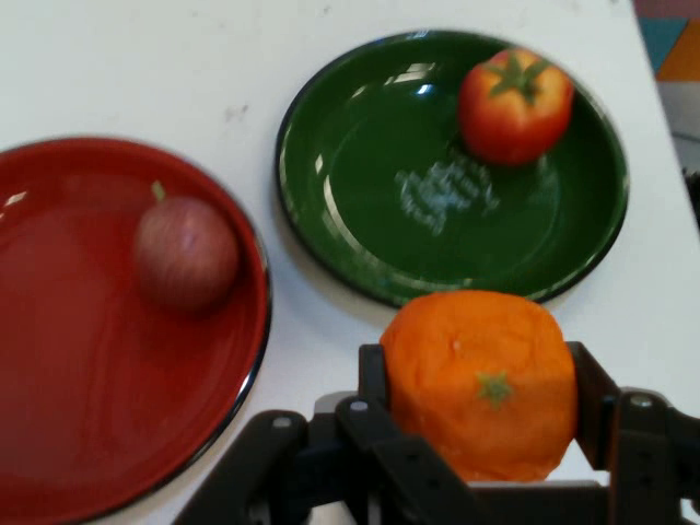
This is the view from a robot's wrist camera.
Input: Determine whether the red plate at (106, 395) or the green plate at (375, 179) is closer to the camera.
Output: the red plate
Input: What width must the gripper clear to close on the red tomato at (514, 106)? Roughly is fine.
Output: approximately 71 mm
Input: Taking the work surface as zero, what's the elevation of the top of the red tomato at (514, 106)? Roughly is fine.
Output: approximately 62 mm
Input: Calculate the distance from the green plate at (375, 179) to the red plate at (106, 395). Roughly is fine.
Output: approximately 218 mm
